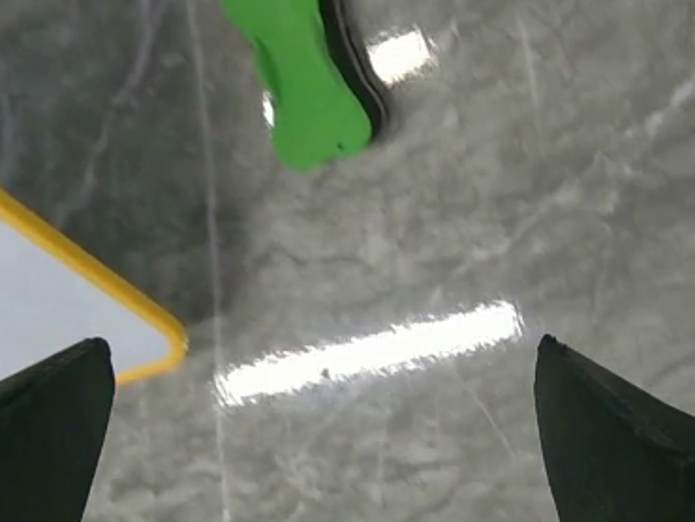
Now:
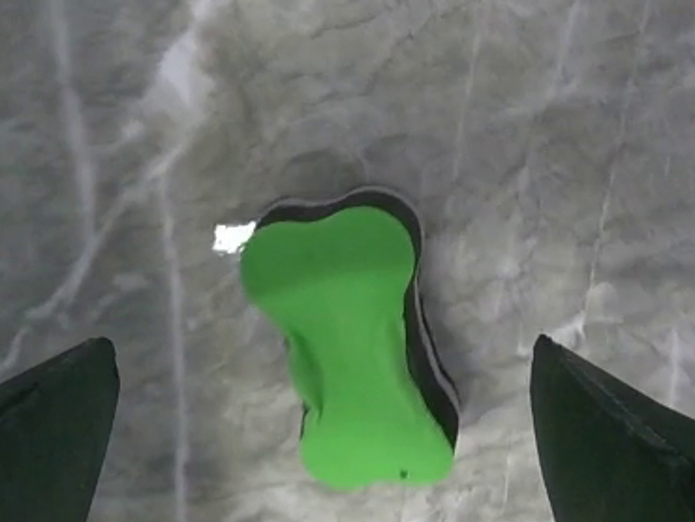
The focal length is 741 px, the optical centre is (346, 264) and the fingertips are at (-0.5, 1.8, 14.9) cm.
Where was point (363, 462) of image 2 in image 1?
[313, 143]
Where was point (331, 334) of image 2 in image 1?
[278, 35]
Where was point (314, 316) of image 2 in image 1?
[266, 22]
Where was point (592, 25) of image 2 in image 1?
out of view
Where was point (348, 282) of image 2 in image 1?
out of view
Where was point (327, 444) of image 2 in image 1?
[288, 129]
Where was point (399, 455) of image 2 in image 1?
[334, 130]
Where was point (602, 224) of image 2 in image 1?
out of view
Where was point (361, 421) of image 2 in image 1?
[307, 105]
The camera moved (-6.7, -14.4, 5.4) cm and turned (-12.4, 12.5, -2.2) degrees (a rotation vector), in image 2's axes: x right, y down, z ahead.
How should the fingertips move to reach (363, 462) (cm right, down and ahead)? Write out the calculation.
Same point in image 1: (313, 143)
Lens distortion: small
With the camera's turn undone = (313, 143) rotated by (12.4, -12.5, 2.2) degrees = (147, -43)
Shift in y = -43 − 462 = -505 px
Pixels from centre = -43 − 264 = -307 px
Depth = (focal length × move down − pixels from centre × move ahead) / shift = (741 × (-14.4) − (-307) × 5.4) / (-505) = (-10670.4 − (-1657.8)) / (-505) = -9012.6 / (-505) = 17.8 cm
Right of the camera = (x − centre x) × depth / focal length = (363 − 346) × 17.8 / 741 = 0.4 cm
Down from the camera = (y − centre y) × depth / focal length = (462 − 264) × 17.8 / 741 = 4.8 cm
Offset = (right, down, depth) − fingertips = (0.4, 4.8, 17.8) − (-0.5, 1.8, 14.9) = (0.9, 3.0, 2.9) cm
Is that point where the fingertips would close? no
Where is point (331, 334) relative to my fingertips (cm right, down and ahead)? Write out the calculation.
Same point in image 1: (278, 35)
Lens distortion: small
With the camera's turn undone = (278, 35) rotated by (12.4, -12.5, 2.2) degrees = (106, -180)
Shift in y = -180 − 334 = -514 px
Pixels from centre = -180 − 264 = -444 px
Depth = (focal length × move down − pixels from centre × move ahead) / shift = (741 × (-14.4) − (-444) × 5.4) / (-514) = (-10670.4 − (-2397.6)) / (-514) = -8272.8 / (-514) = 16.1 cm
Right of the camera = (x − centre x) × depth / focal length = (331 − 346) × 16.1 / 741 = -0.3 cm
Down from the camera = (y − centre y) × depth / focal length = (334 − 264) × 16.1 / 741 = 1.5 cm
Offset = (right, down, depth) − fingertips = (-0.3, 1.5, 16.1) − (-0.5, 1.8, 14.9) = (0.2, -0.3, 1.2) cm
Is that point where the fingertips would close? maybe
